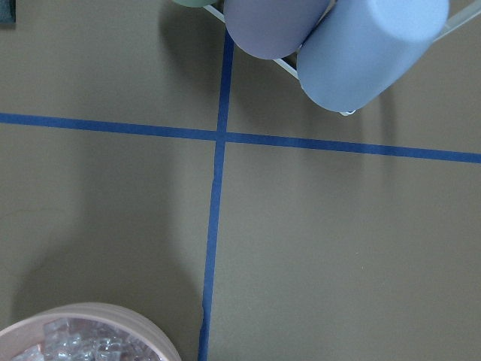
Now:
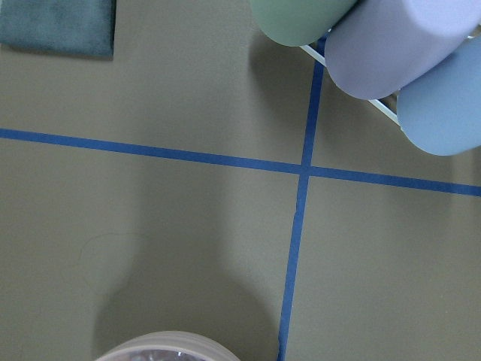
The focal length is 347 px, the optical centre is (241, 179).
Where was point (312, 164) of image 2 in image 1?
[227, 130]
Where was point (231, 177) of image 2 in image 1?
[146, 146]
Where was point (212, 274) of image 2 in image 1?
[132, 246]
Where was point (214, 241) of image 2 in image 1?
[133, 212]
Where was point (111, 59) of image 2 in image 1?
[14, 28]
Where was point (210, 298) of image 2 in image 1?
[131, 270]
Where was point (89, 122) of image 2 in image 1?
out of view
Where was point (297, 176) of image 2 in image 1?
[213, 142]
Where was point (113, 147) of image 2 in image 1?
[20, 120]
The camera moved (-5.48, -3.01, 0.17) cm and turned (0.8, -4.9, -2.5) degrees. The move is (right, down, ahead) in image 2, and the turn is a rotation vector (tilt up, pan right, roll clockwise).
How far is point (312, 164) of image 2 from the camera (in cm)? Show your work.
In image 1: (227, 130)
Lens distortion: small
Without the rotation = (227, 130) rotated by (-0.8, 4.9, 2.5) degrees = (259, 135)
Disparity in x = 259 − 312 = -53 px
Pixels from centre = 259 − 241 = 18 px
Depth = (focal length × move right − pixels from centre × move ahead) ÷ disparity = (347 × (-5.48) − 18 × 0.17) ÷ (-53) = (-1901.56 − 3.06) ÷ (-53) = -1904.62 ÷ (-53) = 35.9 cm
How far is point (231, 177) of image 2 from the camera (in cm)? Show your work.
In image 1: (146, 146)
Lens distortion: small
Without the rotation = (146, 146) rotated by (-0.8, 4.9, 2.5) degrees = (179, 148)
Disparity in x = 179 − 231 = -52 px
Pixels from centre = 179 − 241 = -62 px
Depth = (focal length × move right − pixels from centre × move ahead) ÷ disparity = (347 × (-5.48) − (-62) × 0.17) ÷ (-52) = (-1901.56 − (-10.54)) ÷ (-52) = -1891.02 ÷ (-52) = 36.4 cm
